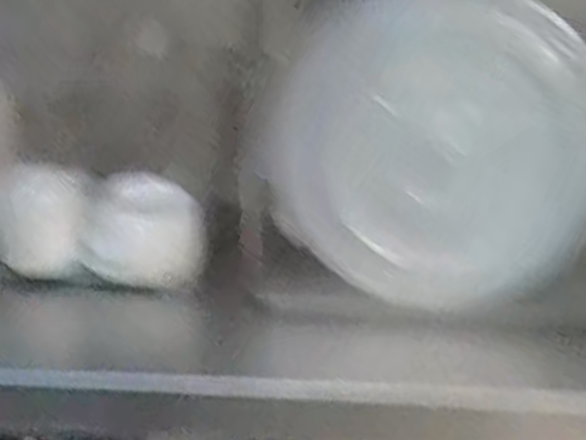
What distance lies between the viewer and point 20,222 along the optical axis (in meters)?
0.440

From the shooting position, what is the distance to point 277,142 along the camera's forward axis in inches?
15.37

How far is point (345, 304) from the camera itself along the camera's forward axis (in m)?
0.405

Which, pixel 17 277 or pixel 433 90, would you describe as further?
pixel 17 277

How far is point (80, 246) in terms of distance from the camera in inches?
17.44

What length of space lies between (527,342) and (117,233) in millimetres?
210

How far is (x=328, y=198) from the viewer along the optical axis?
39.0 centimetres

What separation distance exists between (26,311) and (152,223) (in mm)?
80

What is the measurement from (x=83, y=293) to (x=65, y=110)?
147 millimetres

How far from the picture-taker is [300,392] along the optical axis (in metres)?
0.347

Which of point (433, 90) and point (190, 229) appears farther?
point (190, 229)

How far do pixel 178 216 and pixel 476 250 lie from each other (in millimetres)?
150

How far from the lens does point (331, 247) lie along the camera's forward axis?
39.6 cm

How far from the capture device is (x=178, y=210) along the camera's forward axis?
0.444 m

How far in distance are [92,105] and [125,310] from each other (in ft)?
0.571

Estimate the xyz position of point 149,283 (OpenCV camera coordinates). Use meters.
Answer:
(-0.073, 0.032, 0.440)

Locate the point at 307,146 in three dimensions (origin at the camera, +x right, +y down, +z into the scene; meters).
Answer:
(0.006, -0.033, 0.387)

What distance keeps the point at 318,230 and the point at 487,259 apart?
0.078 m

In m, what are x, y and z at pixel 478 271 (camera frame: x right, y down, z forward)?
(0.085, 0.024, 0.399)

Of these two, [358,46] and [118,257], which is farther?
[118,257]

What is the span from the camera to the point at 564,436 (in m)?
0.697
